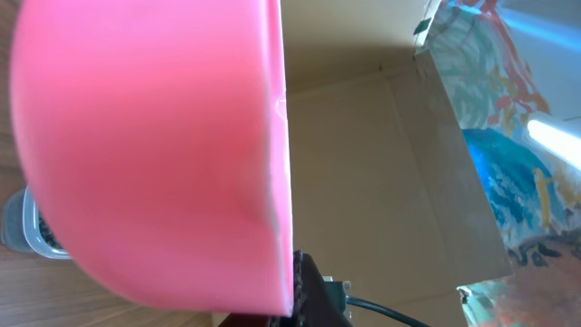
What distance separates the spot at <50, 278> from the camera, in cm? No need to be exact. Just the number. 43
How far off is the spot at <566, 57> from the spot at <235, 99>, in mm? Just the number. 2636
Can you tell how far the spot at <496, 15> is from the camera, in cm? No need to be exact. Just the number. 206
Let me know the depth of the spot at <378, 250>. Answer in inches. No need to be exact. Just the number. 29
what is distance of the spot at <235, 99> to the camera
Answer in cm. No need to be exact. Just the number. 6
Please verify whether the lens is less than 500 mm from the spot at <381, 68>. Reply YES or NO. NO
